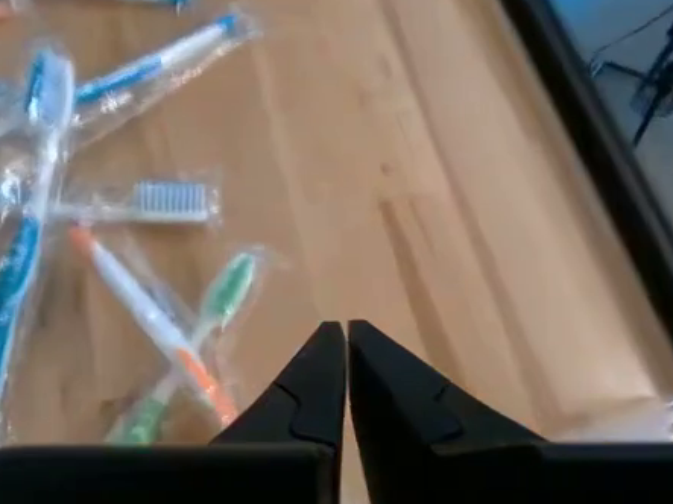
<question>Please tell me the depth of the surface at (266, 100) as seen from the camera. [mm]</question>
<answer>248 mm</answer>
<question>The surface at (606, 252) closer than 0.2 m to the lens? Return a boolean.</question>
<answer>false</answer>
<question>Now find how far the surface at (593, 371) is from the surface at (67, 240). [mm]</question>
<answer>244 mm</answer>
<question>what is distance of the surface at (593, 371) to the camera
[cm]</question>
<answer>24 cm</answer>
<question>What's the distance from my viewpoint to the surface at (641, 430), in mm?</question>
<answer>238 mm</answer>
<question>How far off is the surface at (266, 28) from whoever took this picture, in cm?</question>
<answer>27 cm</answer>
